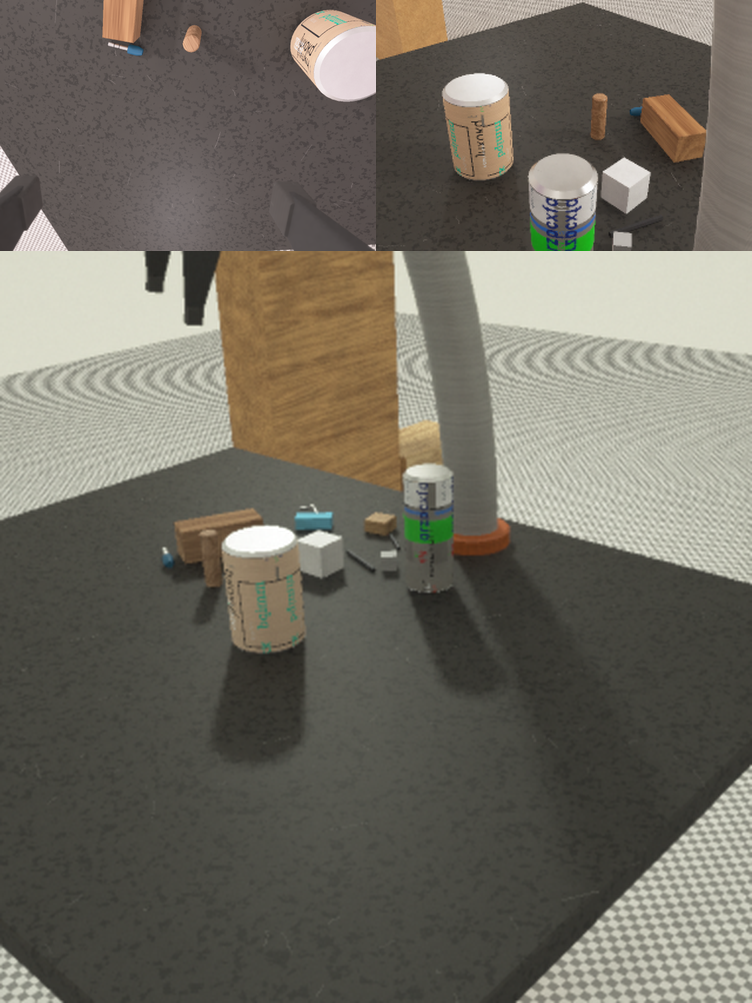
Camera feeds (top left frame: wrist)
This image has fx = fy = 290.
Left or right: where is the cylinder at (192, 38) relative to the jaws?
right
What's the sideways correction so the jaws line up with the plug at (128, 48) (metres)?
0.042 metres to the left
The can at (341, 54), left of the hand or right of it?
right
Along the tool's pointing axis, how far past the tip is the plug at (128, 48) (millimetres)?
303 millimetres
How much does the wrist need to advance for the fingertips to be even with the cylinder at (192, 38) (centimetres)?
23.5 centimetres
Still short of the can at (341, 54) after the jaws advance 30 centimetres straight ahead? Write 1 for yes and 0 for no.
0
